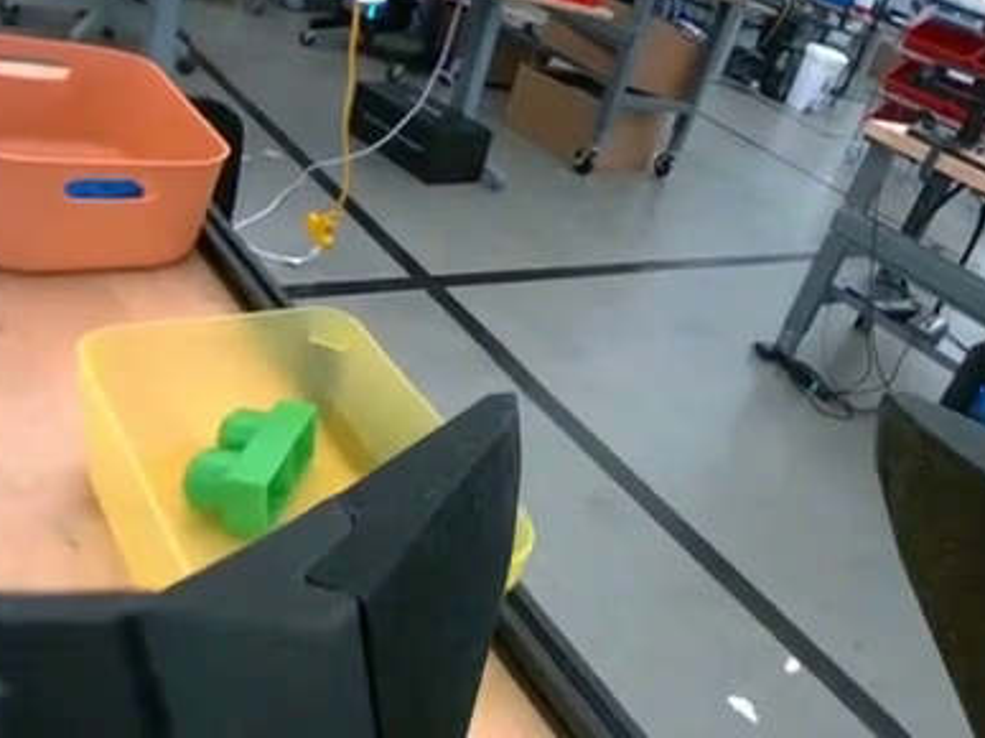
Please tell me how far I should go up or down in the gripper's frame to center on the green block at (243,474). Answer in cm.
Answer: 14.1 cm down
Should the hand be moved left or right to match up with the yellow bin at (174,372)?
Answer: left
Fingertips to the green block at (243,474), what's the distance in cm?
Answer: about 29.8 cm
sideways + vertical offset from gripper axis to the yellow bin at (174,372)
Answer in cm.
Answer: 21.4 cm left, then 11.3 cm down
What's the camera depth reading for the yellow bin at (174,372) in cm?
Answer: about 37.4 cm
